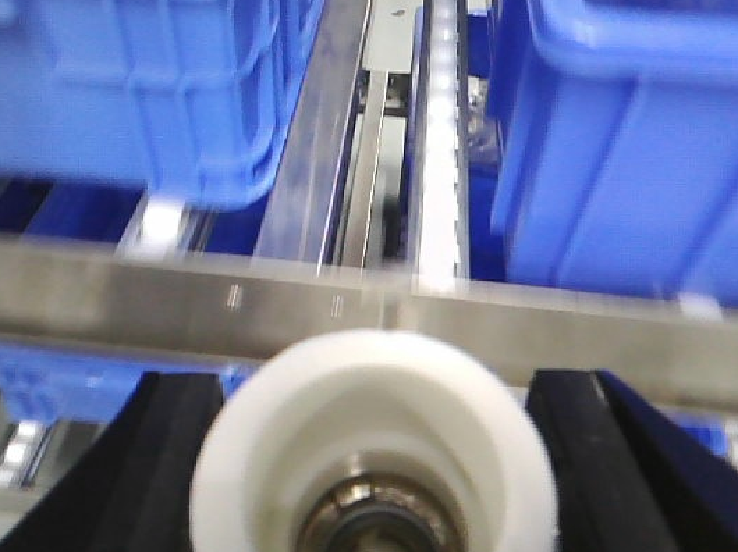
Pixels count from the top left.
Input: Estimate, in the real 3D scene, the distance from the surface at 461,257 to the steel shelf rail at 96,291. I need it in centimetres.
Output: 20.6
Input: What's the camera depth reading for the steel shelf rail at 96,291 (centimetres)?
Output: 38.8
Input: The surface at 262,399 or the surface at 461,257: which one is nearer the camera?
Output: surface at 262,399
